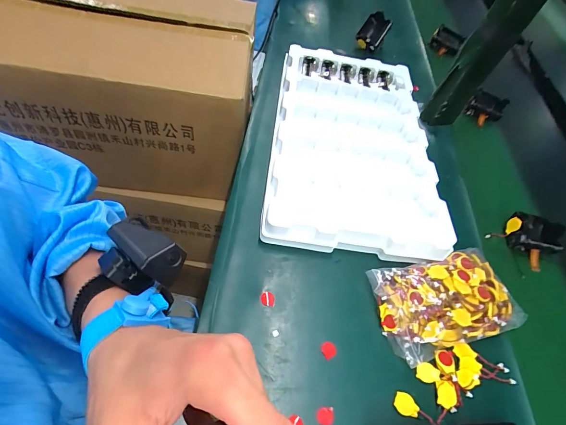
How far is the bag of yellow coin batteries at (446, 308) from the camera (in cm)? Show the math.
Endpoints: (382, 333), (505, 285)
Real size ≈ 15.7 cm
Size in pixels = √((505 − 382)² + (333 − 285)²) = 132 px
Focal length ≈ 320 px
Depth = focal length × real size ÷ size in pixels = 320 × 15.7 ÷ 132 = 38.1 cm
